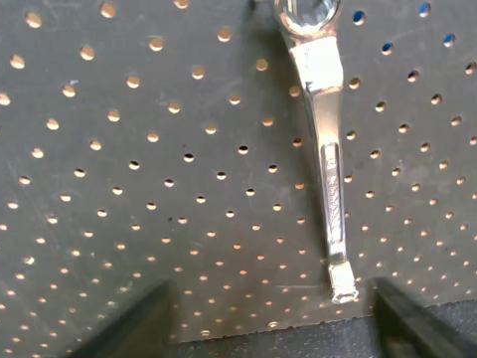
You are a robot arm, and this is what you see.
how far should the hand go to the side and up or down to be in front of the pegboard seen at column 104, row 160
Options: left: 79 mm and up: 16 mm | right: 79 mm and up: 16 mm
left: 79 mm and up: 16 mm
Along the viewing direction, how far away is the pegboard seen at column 104, row 160?
Options: 542 mm | 148 mm | 352 mm | 228 mm
148 mm
